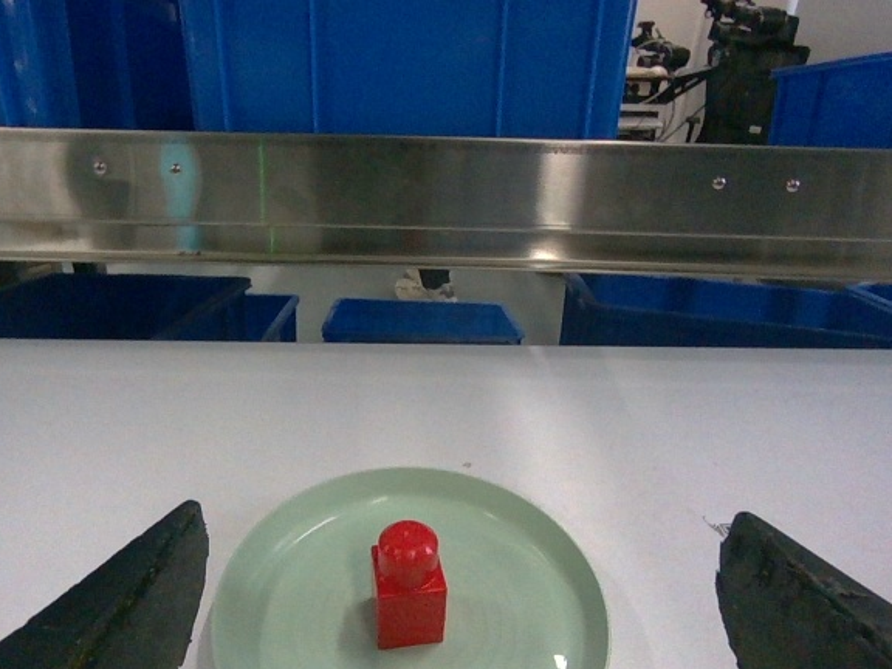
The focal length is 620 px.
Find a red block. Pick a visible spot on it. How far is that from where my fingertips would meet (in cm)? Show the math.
Where the fingertips would meet: pixel (462, 524), depth ≈ 10.1 cm
Red block: pixel (412, 589), depth ≈ 27.1 cm
Forward = object depth − fingertip depth = 27.1 − 10.1 = 17.0 cm
Right of the fingertips ≈ -0.7 cm
Down from the fingertips ≈ 6.7 cm
Distance = √(forward² + right² + down²) = √(17.0² + (-0.7)² + 6.7²) = 18.3 cm
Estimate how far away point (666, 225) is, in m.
0.473
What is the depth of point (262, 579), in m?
0.318
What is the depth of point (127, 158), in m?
0.448
